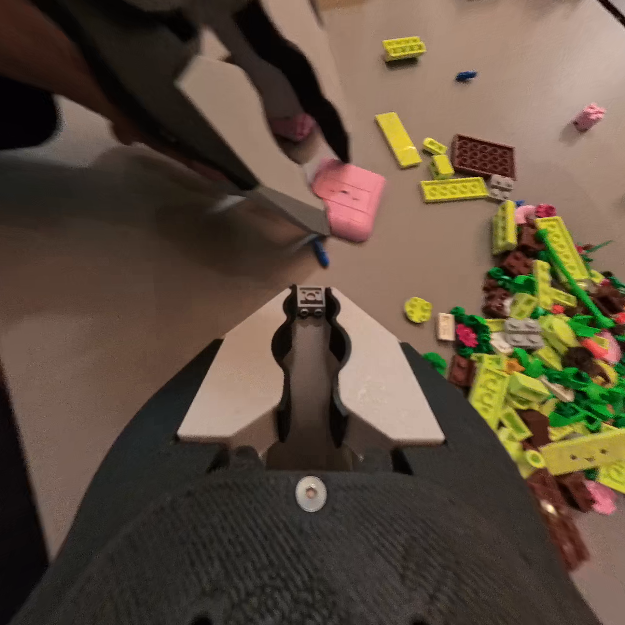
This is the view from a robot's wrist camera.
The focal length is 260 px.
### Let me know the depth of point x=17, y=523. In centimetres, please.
Approx. 12.1 cm.

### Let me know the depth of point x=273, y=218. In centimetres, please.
Approx. 16.9 cm.

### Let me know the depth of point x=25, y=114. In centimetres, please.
Approx. 13.4 cm.

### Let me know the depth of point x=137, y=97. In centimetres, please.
Approx. 7.6 cm.

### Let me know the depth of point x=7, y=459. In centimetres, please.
Approx. 12.6 cm.

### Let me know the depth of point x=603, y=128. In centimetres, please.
Approx. 22.5 cm.

